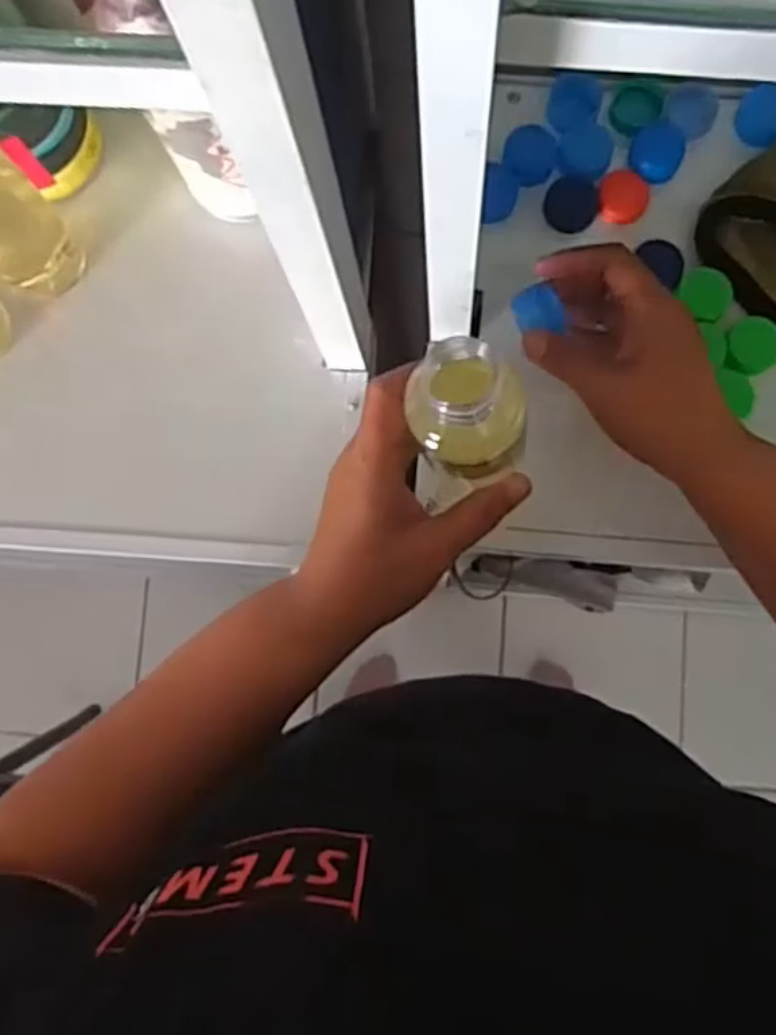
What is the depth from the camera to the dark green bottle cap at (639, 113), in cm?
48.9
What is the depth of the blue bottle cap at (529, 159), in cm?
48.8
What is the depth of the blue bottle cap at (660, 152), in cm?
48.8
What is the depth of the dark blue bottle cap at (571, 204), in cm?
49.0
